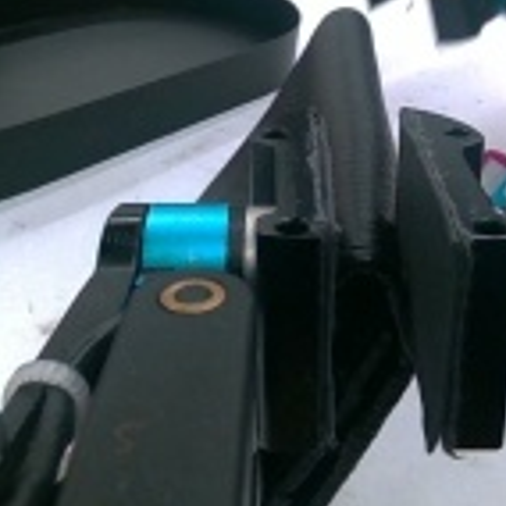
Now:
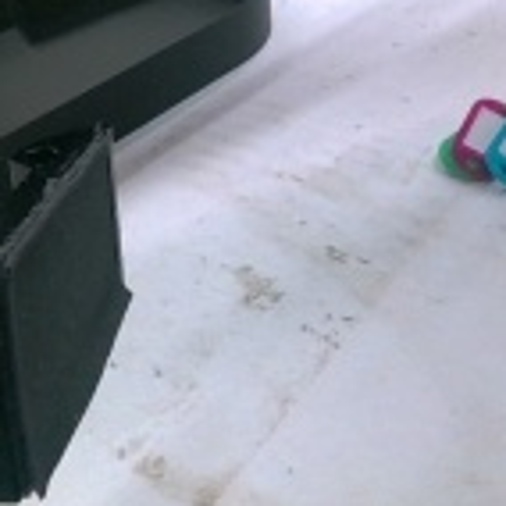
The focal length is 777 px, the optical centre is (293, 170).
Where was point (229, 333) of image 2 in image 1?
hidden
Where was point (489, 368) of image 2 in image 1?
hidden
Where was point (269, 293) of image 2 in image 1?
hidden
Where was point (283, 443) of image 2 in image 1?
hidden
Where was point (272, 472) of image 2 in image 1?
hidden
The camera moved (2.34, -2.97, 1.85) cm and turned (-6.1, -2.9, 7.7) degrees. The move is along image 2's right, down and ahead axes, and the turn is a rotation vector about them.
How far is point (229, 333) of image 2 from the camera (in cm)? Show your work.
Same point in image 1: hidden, so can't triangulate
Depth ~ 23.8 cm
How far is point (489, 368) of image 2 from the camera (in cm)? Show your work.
Same point in image 1: hidden, so can't triangulate
Depth ~ 22.3 cm
